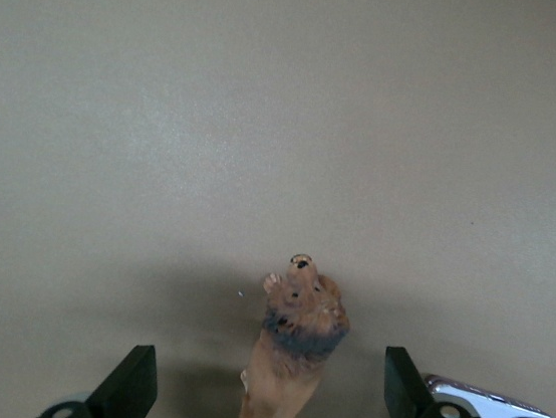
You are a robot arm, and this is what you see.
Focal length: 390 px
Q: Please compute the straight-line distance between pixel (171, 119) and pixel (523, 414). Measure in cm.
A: 26 cm
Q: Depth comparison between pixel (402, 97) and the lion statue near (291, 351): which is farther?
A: Pixel (402, 97)
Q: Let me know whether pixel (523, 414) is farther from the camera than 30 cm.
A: No
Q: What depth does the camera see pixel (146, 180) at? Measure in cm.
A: 21 cm
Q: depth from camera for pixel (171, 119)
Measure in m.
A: 0.21 m
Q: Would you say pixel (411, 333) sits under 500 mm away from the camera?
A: Yes
